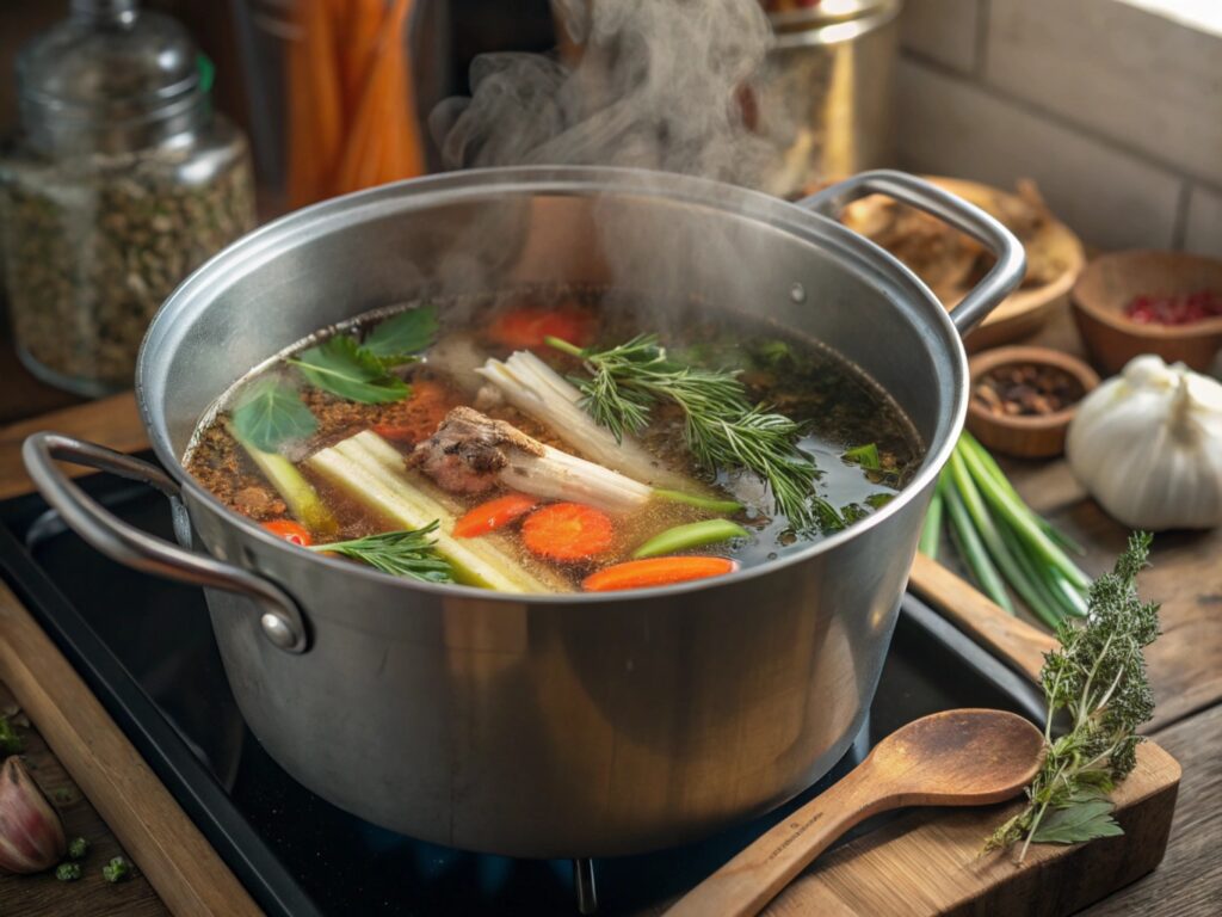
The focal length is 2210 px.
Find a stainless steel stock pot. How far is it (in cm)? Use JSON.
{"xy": [547, 666], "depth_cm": 62.7}
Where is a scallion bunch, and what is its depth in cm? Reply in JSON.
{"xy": [1004, 537], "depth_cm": 86.1}
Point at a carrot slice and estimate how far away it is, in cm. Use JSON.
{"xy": [656, 572], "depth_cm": 72.0}
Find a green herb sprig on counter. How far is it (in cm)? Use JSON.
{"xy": [1092, 712], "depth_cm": 71.3}
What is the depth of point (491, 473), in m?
0.760
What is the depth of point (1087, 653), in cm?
71.5
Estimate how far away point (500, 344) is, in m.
0.854
